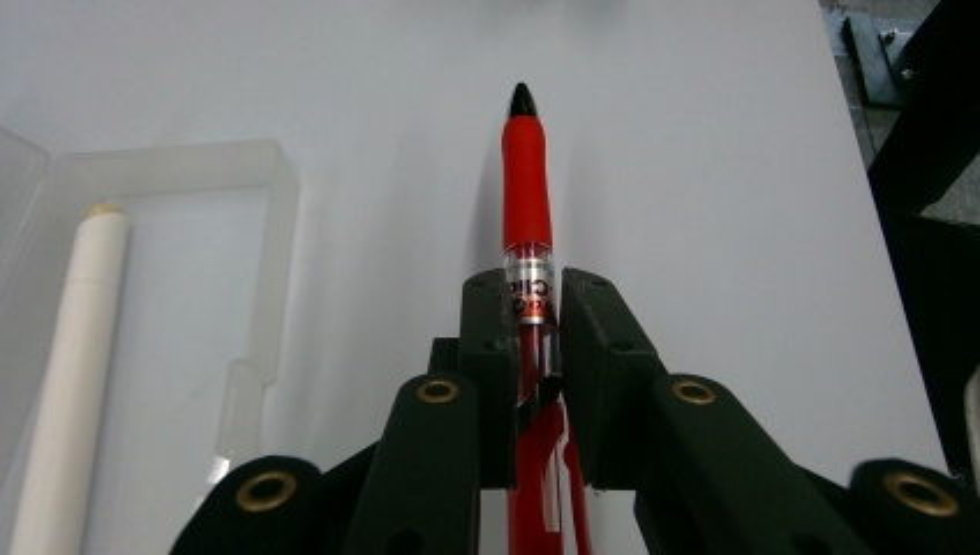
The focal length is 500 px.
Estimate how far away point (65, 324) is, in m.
0.14
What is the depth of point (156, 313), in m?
0.15
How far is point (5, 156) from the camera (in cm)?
14.7
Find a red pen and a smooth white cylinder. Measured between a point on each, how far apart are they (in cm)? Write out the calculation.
Red pen: at (528, 269), depth ≈ 9.5 cm
Smooth white cylinder: at (49, 526), depth ≈ 11.6 cm
Difference in the image plane ≈ 12.5 cm
Depth difference = 11.6 - 9.5 = 2.1 cm
Distance = √(difference in the image plane² + depth difference²) = √(12.5² + 2.1²) = 12.7 cm
